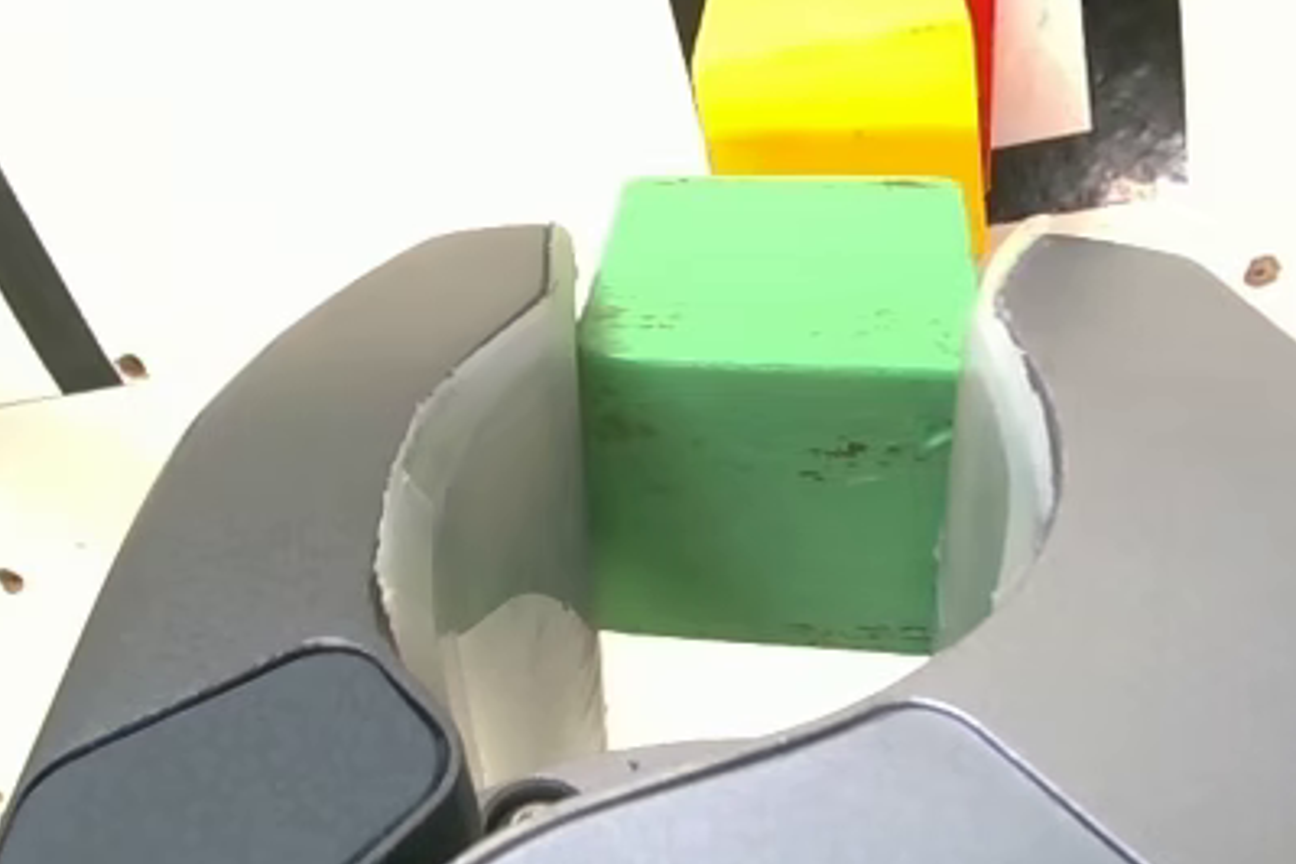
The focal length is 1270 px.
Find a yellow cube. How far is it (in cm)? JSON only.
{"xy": [846, 56], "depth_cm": 17.8}
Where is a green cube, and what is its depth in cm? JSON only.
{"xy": [784, 407], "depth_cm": 10.9}
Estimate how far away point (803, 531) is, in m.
0.116
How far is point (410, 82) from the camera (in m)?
0.282
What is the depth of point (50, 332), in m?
0.337
